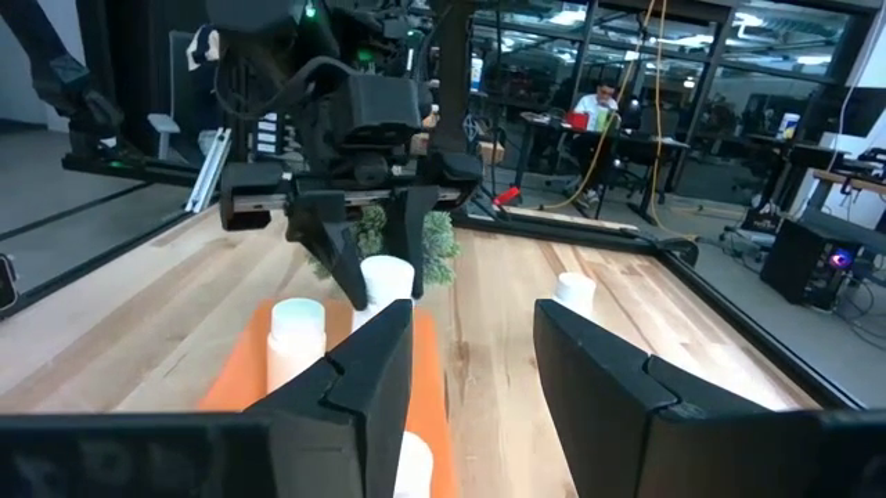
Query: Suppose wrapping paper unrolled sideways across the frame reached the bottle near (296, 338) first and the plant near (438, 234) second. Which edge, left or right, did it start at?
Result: Left.
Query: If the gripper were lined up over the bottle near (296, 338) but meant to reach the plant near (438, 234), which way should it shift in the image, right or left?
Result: Right.
